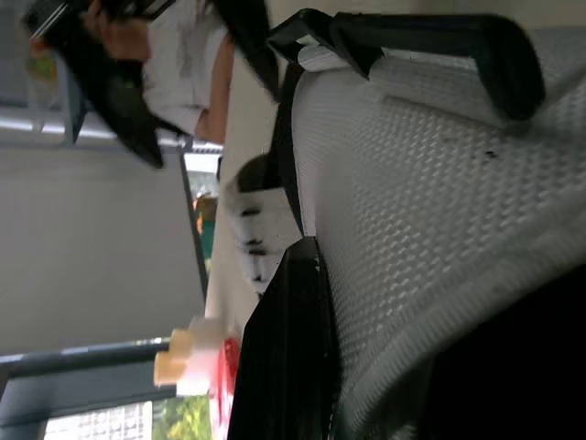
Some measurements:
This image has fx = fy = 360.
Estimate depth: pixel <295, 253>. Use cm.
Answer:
7.7
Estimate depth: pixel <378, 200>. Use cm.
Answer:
6.3
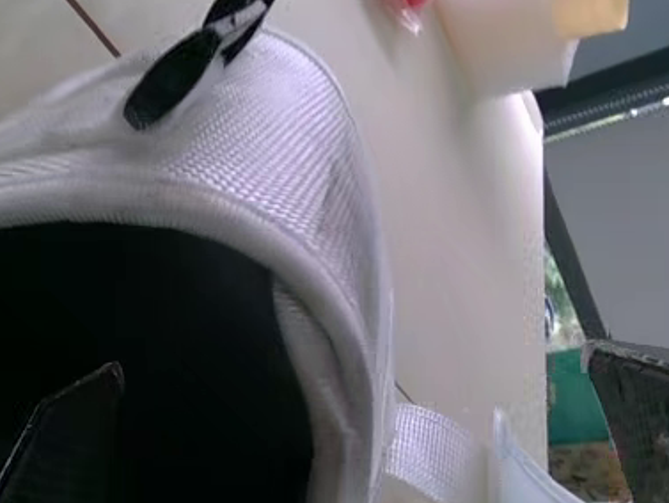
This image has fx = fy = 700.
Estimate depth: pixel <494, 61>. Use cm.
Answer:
48.0
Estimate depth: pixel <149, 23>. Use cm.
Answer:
19.3
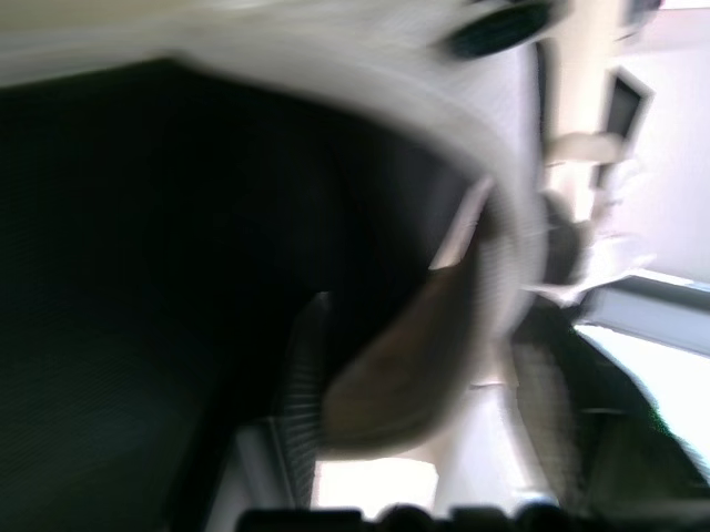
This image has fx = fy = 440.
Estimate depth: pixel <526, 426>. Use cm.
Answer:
7.7
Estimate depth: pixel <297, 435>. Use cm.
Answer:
6.4
